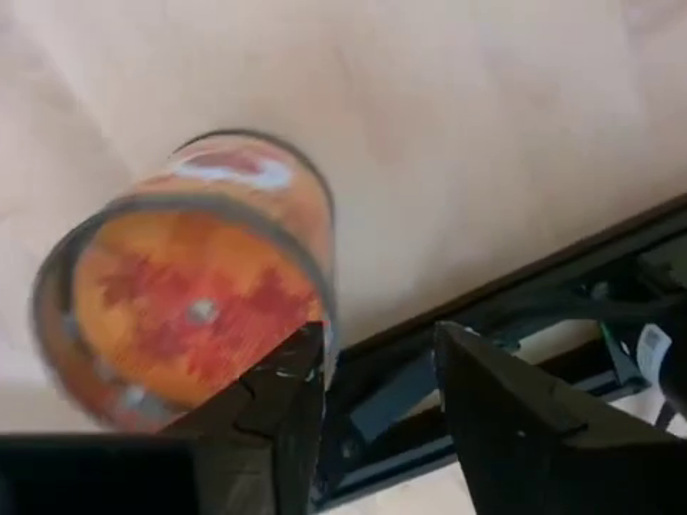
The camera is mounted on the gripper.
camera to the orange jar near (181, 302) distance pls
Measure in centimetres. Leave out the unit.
13.2
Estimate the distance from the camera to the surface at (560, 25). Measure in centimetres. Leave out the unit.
17.1
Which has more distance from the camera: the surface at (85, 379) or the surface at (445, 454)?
surface at (445, 454)
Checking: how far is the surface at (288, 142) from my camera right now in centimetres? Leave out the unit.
18.7
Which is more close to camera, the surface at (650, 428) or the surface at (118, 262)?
surface at (650, 428)
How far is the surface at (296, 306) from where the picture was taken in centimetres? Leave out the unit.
13.3
